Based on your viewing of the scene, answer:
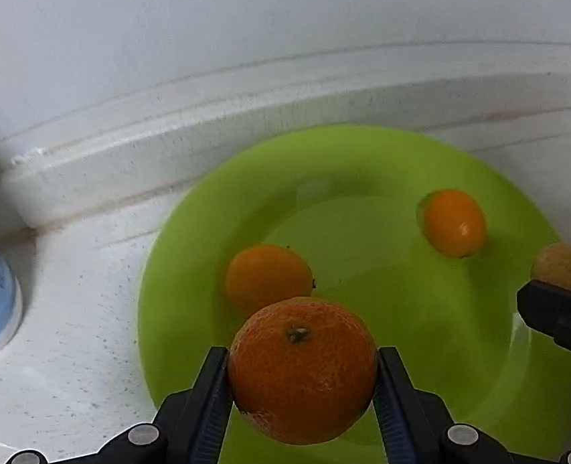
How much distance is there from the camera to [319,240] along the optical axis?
0.21 meters

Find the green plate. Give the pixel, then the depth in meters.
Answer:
(521, 402), 0.151 meters

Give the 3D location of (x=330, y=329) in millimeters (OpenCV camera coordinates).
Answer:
(11, 24, 98)

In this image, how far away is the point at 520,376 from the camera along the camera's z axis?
16.0cm

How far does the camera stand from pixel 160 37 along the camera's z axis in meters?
0.18

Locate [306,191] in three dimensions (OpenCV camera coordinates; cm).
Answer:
(1.1, -2.2, 22.5)

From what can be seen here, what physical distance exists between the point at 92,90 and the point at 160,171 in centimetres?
6.4

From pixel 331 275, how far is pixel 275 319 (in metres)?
0.10

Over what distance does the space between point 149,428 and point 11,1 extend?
7.28 inches

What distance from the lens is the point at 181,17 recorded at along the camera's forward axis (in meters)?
0.18

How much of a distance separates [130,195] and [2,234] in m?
0.09

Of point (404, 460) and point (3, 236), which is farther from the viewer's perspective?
point (3, 236)

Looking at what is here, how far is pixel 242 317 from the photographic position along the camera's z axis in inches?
7.18

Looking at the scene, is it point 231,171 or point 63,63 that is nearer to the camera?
point 63,63

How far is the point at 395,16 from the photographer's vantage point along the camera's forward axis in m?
0.21

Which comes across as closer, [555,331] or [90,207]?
[555,331]

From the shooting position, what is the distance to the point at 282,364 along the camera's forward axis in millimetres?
92

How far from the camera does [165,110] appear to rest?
213 millimetres
